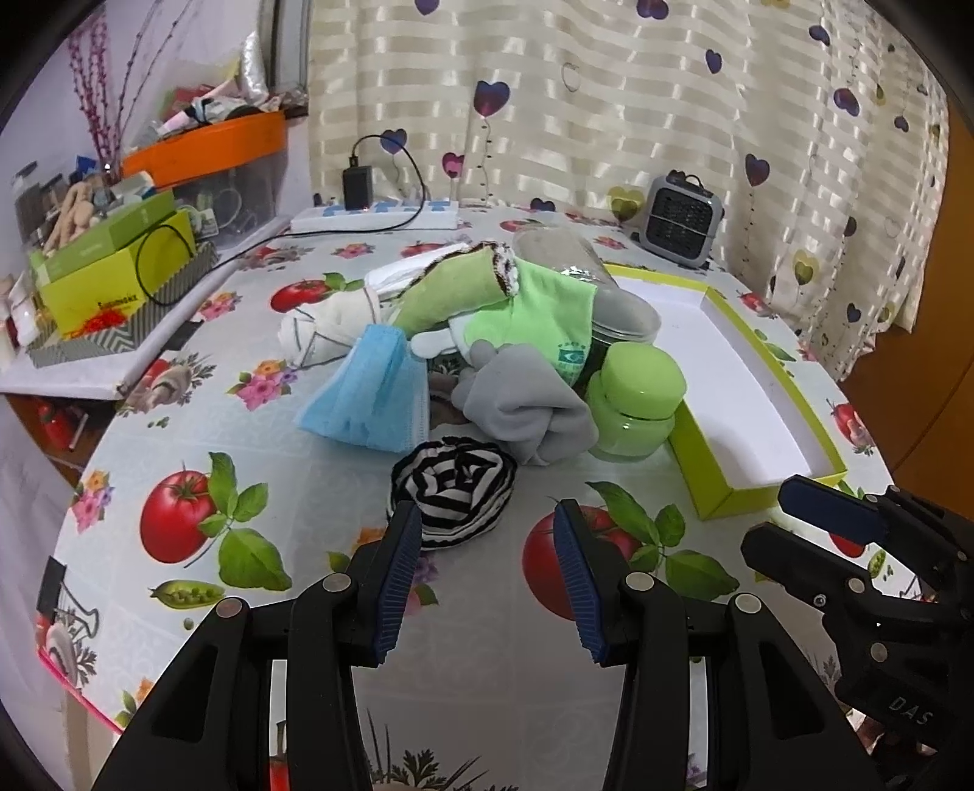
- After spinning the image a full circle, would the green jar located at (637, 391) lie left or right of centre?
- right
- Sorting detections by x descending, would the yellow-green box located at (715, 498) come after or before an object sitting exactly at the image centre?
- before
